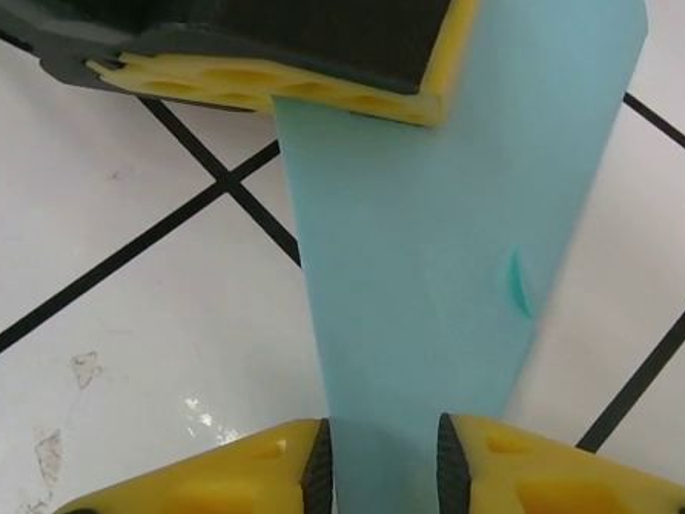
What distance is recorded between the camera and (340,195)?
0.145m

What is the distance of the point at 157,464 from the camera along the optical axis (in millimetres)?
123

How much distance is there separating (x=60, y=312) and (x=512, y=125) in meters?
0.119

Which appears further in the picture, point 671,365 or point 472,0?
point 671,365

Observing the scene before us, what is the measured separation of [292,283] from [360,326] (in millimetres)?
19

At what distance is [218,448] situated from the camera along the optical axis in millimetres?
82

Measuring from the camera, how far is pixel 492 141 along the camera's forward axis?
6.11 inches

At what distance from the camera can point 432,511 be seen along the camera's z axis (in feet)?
0.391

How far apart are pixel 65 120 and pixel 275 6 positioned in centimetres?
11.1

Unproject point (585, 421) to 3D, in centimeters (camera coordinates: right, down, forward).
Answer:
(5.2, 3.5, 12.9)

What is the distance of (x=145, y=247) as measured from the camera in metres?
0.142

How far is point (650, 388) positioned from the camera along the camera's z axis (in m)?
0.132

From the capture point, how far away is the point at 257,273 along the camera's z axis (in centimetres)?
14.0

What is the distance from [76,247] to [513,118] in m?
0.114

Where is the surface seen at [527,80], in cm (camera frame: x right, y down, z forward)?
(5.2, -4.9, 16.5)

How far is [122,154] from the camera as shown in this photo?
15.2cm

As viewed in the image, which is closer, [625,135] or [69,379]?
[69,379]

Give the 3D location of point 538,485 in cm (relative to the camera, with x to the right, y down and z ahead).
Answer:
(2.3, 2.6, 7.0)

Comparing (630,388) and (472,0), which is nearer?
(472,0)

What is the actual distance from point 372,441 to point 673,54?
143 millimetres

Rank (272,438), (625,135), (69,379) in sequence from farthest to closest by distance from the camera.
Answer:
(625,135), (69,379), (272,438)

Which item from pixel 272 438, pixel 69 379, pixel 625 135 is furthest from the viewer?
pixel 625 135

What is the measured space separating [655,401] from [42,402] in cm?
13.0
